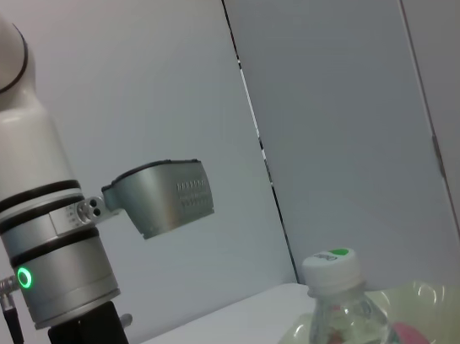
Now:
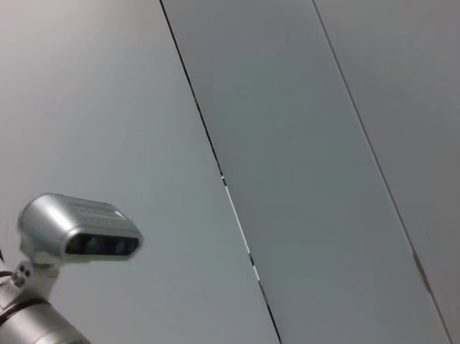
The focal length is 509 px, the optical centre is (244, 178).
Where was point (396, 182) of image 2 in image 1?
[426, 55]
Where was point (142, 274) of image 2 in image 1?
[145, 142]
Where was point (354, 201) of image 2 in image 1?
[375, 76]
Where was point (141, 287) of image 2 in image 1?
[144, 156]
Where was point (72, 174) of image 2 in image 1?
[72, 30]
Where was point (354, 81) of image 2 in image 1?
out of view
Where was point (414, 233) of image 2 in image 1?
[438, 113]
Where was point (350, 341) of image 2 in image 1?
[352, 222]
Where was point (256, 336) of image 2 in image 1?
[258, 213]
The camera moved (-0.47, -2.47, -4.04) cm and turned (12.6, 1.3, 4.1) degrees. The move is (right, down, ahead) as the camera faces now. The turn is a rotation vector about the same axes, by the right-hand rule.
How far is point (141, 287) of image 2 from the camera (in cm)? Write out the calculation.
Match in image 1: (144, 156)
Lens distortion: small
With the camera's turn undone = (144, 156) rotated by (-12.6, -1.3, -4.1) degrees = (133, 277)
Disparity in y = 277 - 287 = -10 px
Pixels from centre = 277 - 178 = 99 px
Depth = (focal length * move down - pixels from centre * move ahead) / disparity = (509 * (-2.47) - 99 * (-4.04)) / (-10) = (-1257.23 - (-399.96)) / (-10) = -857.27 / (-10) = 85.7 cm
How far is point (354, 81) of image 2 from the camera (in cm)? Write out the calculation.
Match in image 1: out of view, so can't triangulate
Depth by eye ~ 61.9 cm
